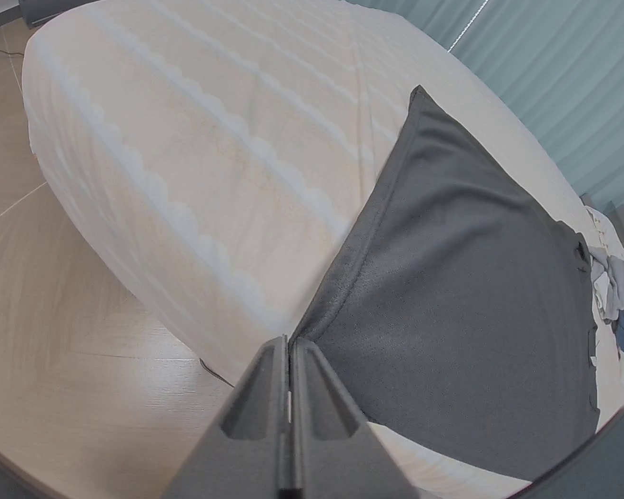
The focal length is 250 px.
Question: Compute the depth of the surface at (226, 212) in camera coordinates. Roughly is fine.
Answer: 0.14 m

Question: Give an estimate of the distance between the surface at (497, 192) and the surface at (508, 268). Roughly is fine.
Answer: 0.10 m

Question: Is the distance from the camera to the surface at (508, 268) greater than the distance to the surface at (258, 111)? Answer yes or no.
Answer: Yes

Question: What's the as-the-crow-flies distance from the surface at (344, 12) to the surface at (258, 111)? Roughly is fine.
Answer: 0.58 m

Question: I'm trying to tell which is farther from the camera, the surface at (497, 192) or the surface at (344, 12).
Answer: The surface at (344, 12)

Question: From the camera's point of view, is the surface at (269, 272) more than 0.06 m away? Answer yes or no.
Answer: Yes

